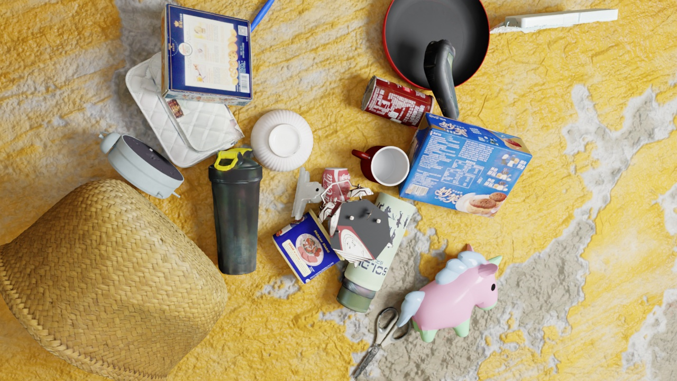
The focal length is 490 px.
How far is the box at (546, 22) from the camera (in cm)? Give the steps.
Edge pixels: (492, 28), (617, 17)
Real size ≈ 23.8 cm
Size in pixels = √((617 - 492)² + (28 - 17)²) = 125 px
Depth = focal length × real size / size in pixels = 490 × 23.8 / 125 = 93.3 cm
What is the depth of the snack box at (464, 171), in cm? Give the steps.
Edge pixels: (411, 141), (523, 172)
Real size ≈ 22.0 cm
Size in pixels = √((523 - 411)² + (172 - 141)²) = 116 px
Depth = focal length × real size / size in pixels = 490 × 22.0 / 116 = 92.9 cm
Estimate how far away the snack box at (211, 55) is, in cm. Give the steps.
Edge pixels: (206, 12), (206, 101)
Real size ≈ 15.0 cm
Size in pixels = 101 - 12 = 89 px
Depth = focal length × real size / size in pixels = 490 × 15.0 / 89 = 82.6 cm
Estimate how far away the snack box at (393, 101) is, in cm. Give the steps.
Edge pixels: (365, 89), (430, 112)
Real size ≈ 13.0 cm
Size in pixels = √((430 - 365)² + (112 - 89)²) = 69 px
Depth = focal length × real size / size in pixels = 490 × 13.0 / 69 = 92.3 cm
